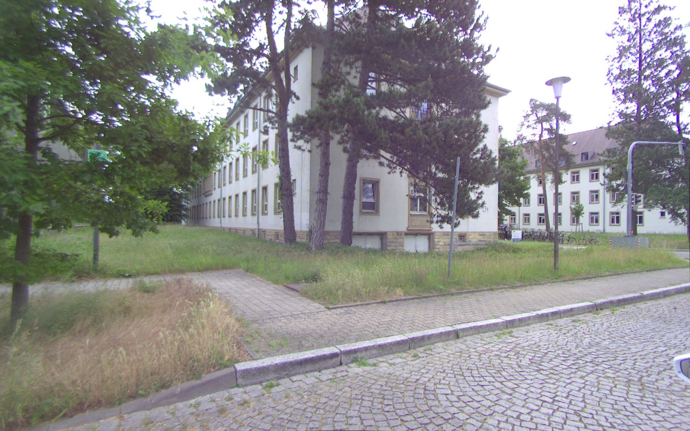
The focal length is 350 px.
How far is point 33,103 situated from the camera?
15.8 feet

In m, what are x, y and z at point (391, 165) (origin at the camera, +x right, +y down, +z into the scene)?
(2.59, -2.94, 20.63)

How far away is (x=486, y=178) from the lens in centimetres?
1329

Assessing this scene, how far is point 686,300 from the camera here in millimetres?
7634

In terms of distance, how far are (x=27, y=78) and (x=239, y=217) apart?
30752 millimetres

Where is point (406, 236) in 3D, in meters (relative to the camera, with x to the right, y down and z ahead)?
(4.11, 1.20, 24.48)

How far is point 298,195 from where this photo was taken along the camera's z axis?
21.3 metres

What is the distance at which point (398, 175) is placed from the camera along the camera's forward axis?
23594 millimetres

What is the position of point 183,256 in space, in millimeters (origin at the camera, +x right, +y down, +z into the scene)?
(-5312, 1195, 11460)

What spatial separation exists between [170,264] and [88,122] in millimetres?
5233

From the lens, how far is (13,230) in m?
4.27

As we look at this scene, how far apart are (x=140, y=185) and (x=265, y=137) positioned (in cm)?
2323

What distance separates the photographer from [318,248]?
1362cm

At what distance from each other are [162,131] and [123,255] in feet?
20.7

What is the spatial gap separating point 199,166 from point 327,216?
1568 centimetres

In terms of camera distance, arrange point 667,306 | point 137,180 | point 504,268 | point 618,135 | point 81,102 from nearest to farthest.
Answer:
point 81,102
point 137,180
point 667,306
point 504,268
point 618,135

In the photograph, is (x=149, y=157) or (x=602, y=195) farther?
(x=602, y=195)

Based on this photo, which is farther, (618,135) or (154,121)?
(618,135)

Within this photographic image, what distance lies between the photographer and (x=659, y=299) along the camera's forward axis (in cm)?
776

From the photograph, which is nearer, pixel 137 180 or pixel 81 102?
pixel 81 102

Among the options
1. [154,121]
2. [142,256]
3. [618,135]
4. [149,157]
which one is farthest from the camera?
[618,135]

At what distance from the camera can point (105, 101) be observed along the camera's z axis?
13.5 feet

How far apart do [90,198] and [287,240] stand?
37.9ft
